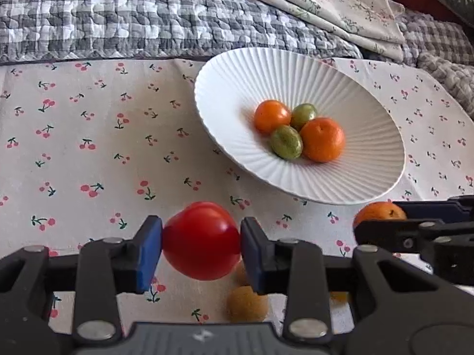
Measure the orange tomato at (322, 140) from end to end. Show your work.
Actual size: about 4.2 cm
Endpoints: (320, 117), (325, 162)
Apparent size = sqrt((325 - 320)^2 + (162 - 117)^2) = 45 px
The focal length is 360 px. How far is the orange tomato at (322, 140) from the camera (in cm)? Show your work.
Distance from the camera = focal length * actual size / apparent size = 360 * 4.2 / 45 = 33.6 cm
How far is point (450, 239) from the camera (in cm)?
12.7
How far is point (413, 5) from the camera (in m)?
0.65
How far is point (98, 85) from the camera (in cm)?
36.0
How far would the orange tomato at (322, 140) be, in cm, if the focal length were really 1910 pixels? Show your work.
Distance from the camera = focal length * actual size / apparent size = 1910 * 4.2 / 45 = 178.3 cm
